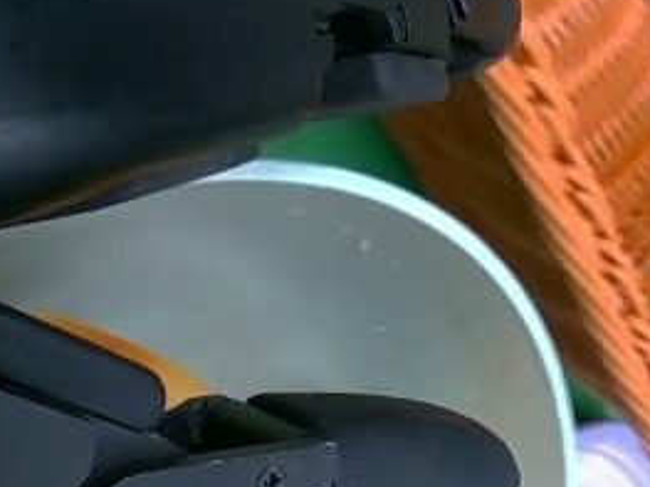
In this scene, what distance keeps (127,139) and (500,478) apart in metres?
0.08

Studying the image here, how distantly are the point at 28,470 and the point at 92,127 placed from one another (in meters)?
0.04

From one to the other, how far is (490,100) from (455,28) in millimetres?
93

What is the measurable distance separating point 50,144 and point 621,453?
33.9cm

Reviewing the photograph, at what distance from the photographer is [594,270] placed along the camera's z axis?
24.0 centimetres

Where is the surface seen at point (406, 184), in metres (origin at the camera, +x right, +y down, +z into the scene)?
(0.025, -0.017, 0.304)

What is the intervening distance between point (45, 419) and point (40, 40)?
0.129 feet

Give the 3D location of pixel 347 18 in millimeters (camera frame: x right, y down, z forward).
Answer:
(3, -26, 116)

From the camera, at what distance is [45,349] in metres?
0.10

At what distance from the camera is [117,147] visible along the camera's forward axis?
0.231ft

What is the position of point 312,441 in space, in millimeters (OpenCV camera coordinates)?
(-1, 22, 108)

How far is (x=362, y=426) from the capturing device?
0.11 metres

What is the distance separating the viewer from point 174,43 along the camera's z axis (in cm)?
7.4

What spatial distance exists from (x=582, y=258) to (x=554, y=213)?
0.049 feet

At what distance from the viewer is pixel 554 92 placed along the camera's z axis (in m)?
0.22

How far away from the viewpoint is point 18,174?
65mm

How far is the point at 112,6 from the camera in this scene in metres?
0.07

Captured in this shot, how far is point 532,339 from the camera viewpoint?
20.3cm
